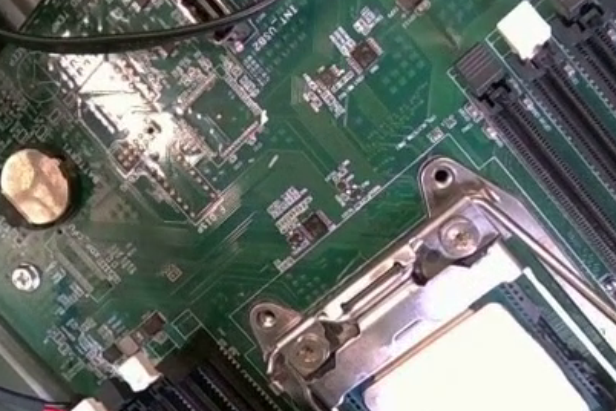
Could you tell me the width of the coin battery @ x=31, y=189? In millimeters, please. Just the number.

21

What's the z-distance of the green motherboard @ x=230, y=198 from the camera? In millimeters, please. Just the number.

155

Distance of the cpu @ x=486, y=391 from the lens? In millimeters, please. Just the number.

147

